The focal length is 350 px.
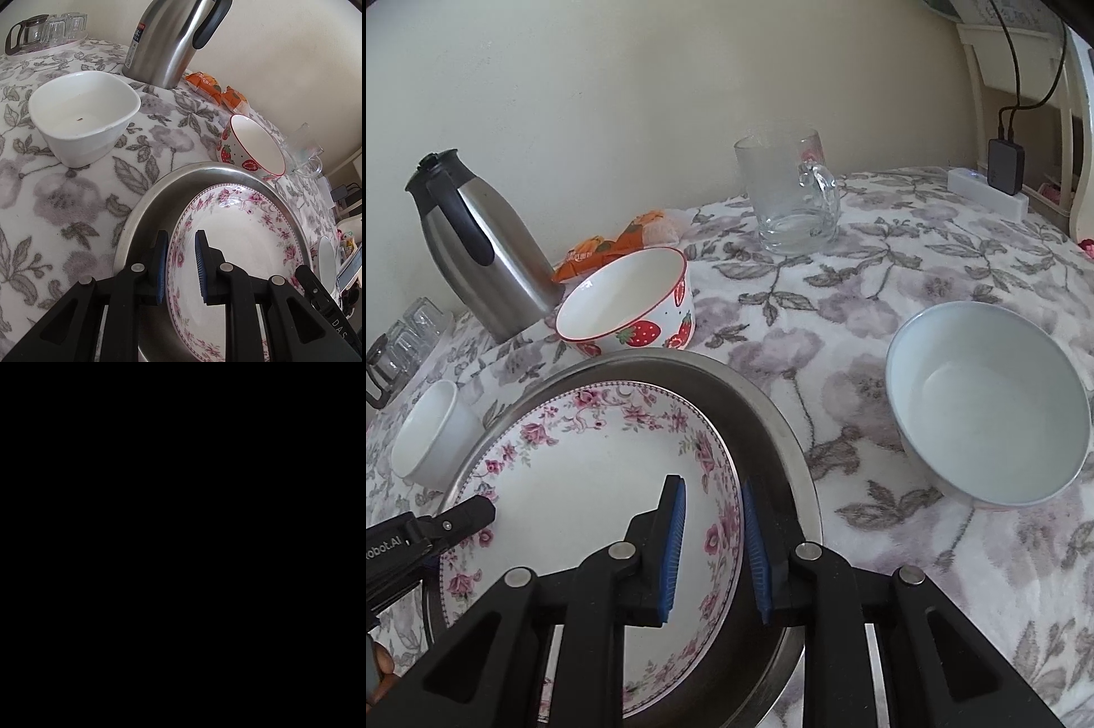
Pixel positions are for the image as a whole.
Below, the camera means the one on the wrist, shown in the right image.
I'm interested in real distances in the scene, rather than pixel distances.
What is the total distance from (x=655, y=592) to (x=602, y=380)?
149mm

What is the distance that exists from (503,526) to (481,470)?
0.128ft

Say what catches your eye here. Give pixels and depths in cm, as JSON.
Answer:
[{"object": "steel basin", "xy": [780, 449], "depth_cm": 12.5}]

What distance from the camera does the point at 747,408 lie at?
145mm

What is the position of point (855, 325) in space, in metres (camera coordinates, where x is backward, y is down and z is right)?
(-0.238, -0.029, 0.092)

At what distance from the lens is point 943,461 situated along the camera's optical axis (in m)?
0.139

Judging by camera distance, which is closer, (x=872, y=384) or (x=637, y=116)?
(x=872, y=384)

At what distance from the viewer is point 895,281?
0.849 feet

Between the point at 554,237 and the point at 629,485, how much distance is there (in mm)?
525

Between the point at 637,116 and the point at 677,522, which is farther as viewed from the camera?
the point at 637,116

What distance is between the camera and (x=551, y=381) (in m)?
0.204

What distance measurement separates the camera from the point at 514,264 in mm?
346

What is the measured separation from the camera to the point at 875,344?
221mm

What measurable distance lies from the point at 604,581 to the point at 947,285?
11.70 inches

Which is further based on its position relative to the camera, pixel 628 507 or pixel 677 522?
pixel 628 507

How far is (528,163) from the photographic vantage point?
424 mm

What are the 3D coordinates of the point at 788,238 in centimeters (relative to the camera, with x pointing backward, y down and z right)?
(-31.3, -12.2, 5.7)

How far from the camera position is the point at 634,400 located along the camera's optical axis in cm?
18.3
